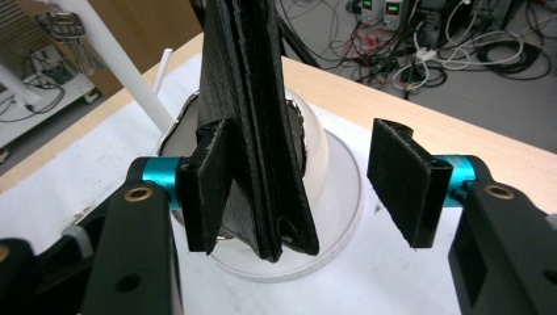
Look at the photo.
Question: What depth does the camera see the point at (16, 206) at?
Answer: Roughly 36.7 centimeters from the viewpoint.

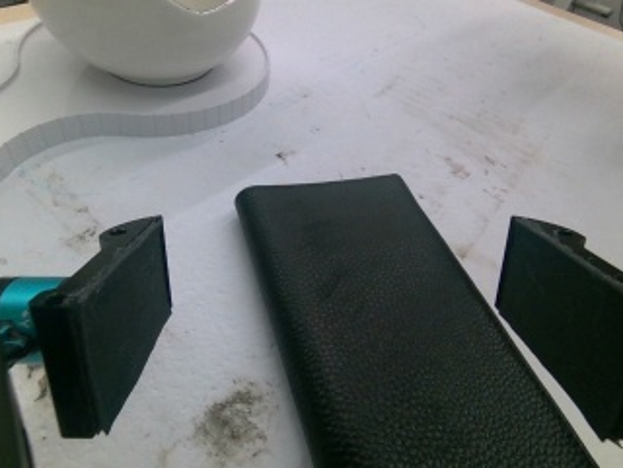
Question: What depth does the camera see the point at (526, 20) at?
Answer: Roughly 51.5 centimeters from the viewpoint.

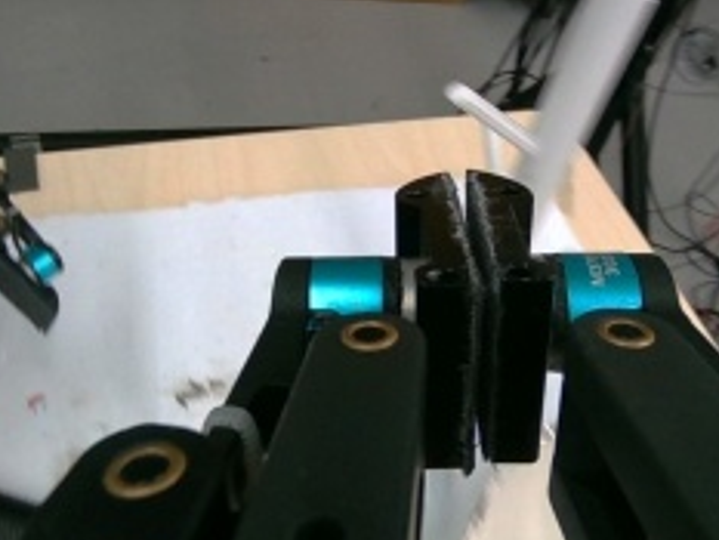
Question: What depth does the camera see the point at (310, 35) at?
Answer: Roughly 175.6 centimeters from the viewpoint.

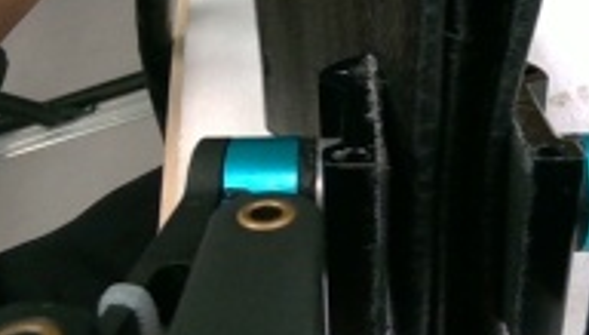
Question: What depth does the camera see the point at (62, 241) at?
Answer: Roughly 41.4 centimeters from the viewpoint.

